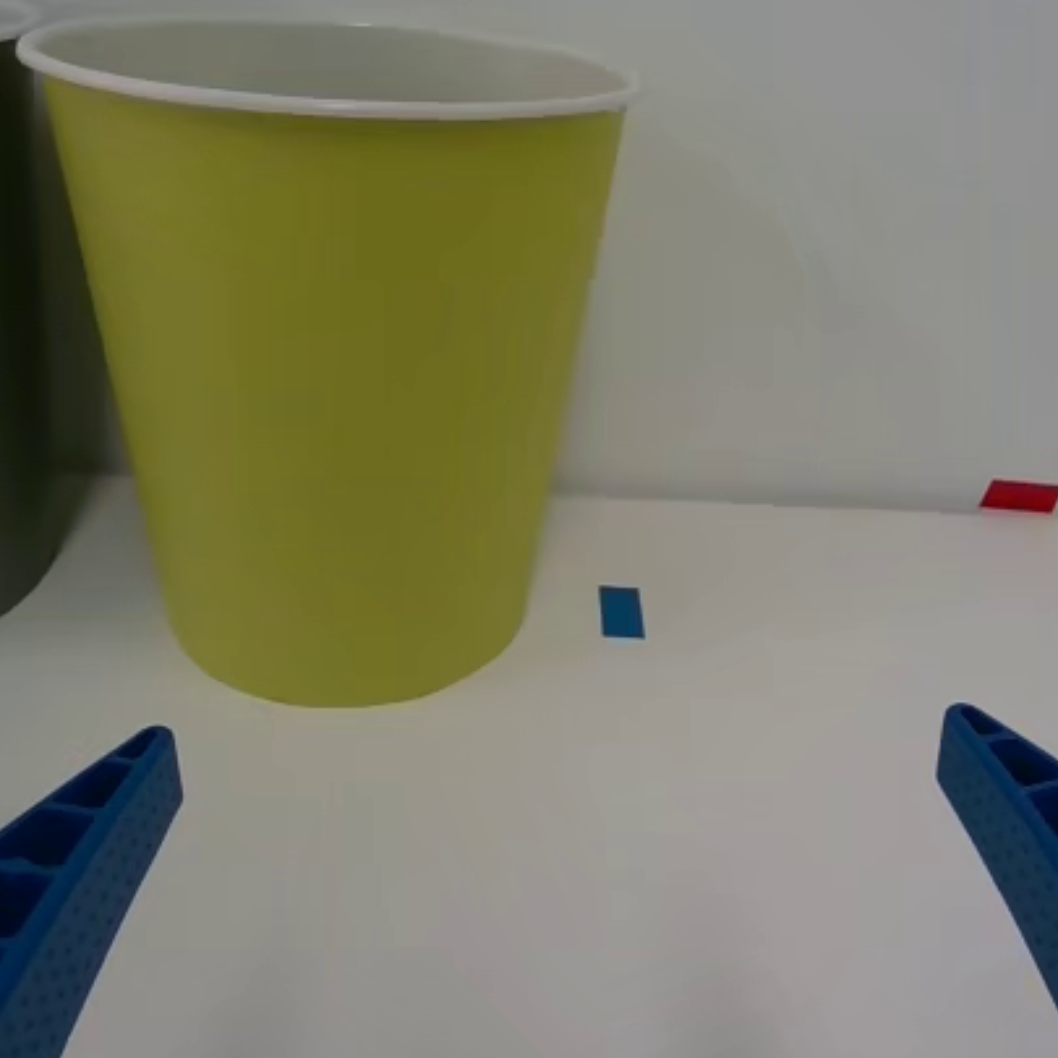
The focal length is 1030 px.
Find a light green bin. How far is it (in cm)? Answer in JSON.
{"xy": [343, 367], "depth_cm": 31.2}
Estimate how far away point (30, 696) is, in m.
0.38
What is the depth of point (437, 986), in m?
0.30
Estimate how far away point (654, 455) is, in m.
0.55
